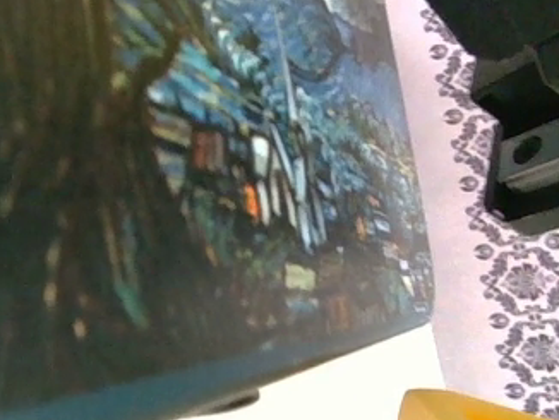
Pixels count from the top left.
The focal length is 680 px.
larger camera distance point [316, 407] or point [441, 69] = point [441, 69]
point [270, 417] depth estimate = 9.3 inches
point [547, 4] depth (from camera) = 3.4 inches
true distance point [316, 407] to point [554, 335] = 15.1 inches
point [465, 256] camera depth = 24.2 inches
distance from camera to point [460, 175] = 24.1 inches
